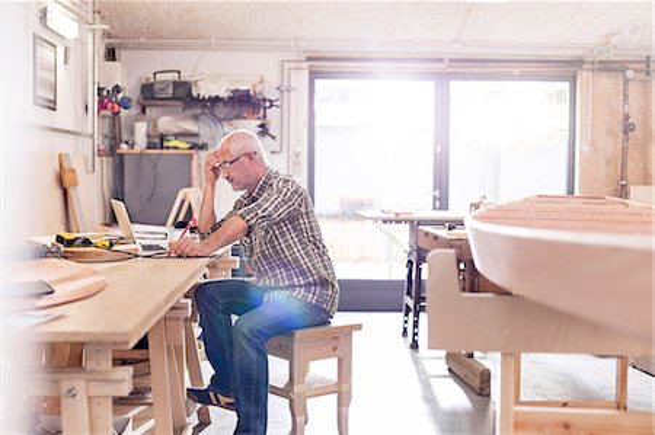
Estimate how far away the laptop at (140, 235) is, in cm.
284.4
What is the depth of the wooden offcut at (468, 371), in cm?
356.0
